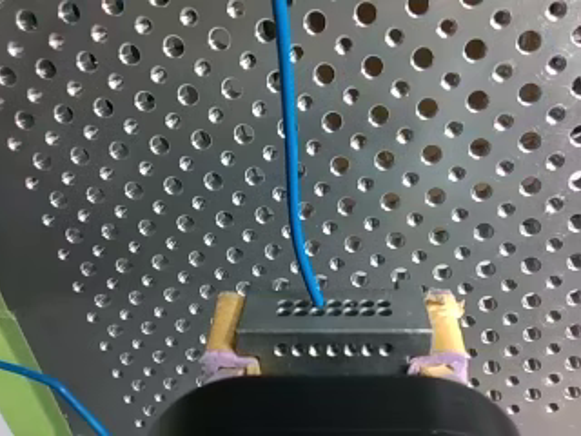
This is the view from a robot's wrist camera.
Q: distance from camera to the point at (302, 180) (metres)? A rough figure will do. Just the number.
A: 0.25
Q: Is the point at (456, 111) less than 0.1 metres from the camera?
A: No.
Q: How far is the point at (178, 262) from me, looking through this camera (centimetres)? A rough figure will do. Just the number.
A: 28
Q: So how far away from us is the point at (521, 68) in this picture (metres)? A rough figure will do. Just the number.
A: 0.21
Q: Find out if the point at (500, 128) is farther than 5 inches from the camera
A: Yes.
